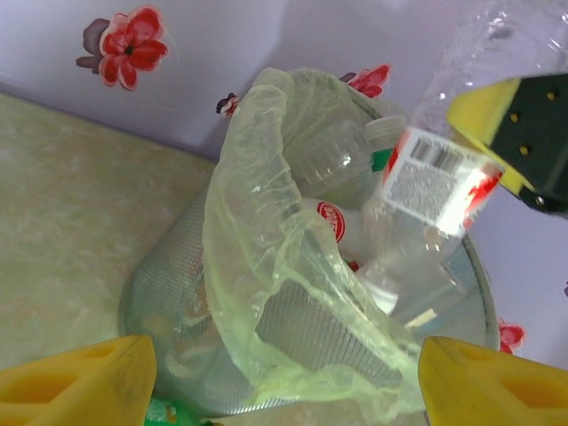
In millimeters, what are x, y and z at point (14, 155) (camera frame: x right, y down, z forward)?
(-291, -62, 396)

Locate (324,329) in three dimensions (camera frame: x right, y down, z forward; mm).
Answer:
(22, 63, 200)

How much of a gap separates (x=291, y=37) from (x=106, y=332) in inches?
16.09

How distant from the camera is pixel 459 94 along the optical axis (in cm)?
21.0

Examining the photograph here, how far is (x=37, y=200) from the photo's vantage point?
38.8 cm

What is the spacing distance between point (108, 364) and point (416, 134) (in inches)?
8.07

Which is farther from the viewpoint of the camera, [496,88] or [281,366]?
[281,366]

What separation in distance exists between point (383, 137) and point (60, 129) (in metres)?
0.380

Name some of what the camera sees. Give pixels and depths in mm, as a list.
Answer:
- bin (188, 309): 287 mm

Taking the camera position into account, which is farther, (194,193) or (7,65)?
(194,193)

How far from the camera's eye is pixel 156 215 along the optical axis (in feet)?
1.581

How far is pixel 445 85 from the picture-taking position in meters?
0.224

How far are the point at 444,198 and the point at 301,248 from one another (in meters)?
0.097

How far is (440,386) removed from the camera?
7.7 centimetres

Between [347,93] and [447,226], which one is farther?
[347,93]

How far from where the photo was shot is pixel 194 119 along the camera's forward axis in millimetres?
555

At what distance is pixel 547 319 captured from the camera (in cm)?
60.4

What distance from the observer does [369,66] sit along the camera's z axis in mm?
551
